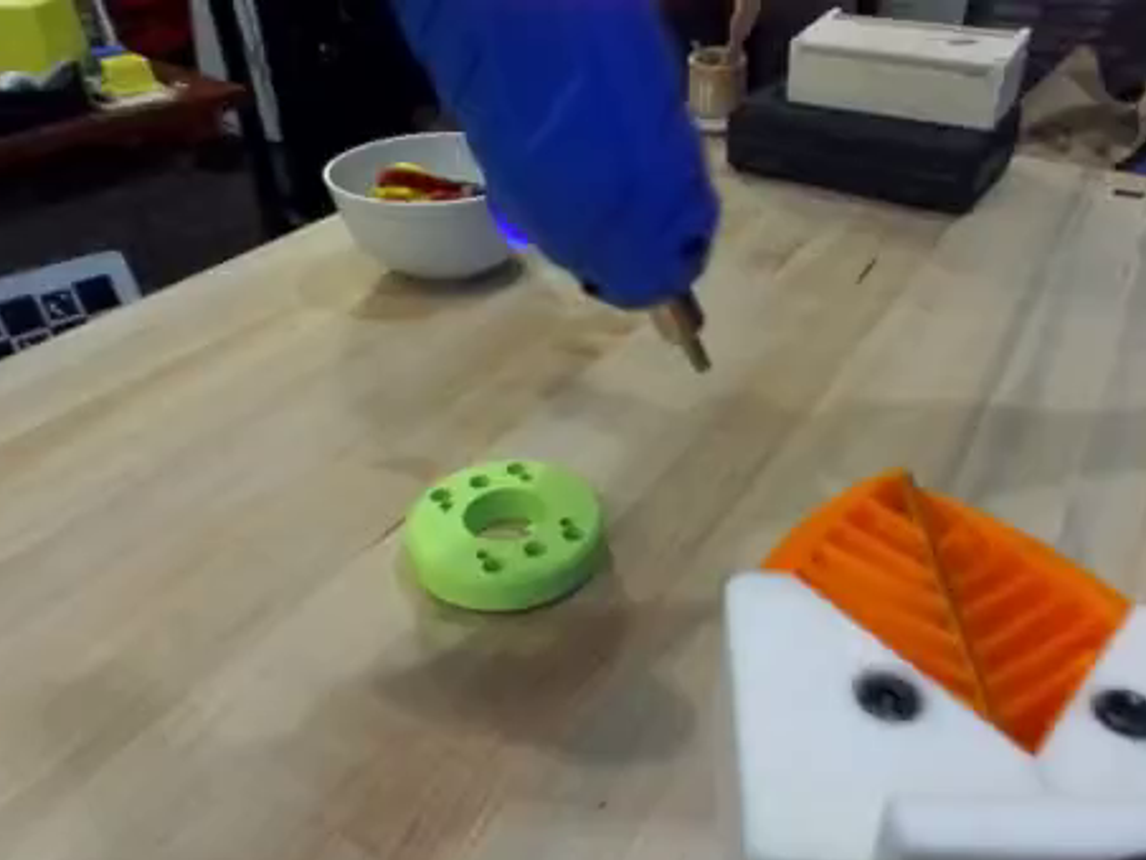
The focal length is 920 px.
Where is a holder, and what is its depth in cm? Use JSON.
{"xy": [505, 534], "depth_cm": 43.3}
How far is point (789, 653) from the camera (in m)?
0.122
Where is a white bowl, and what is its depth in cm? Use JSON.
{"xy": [422, 214], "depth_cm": 58.7}
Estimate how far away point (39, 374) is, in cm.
55.2
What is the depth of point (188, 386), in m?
0.543
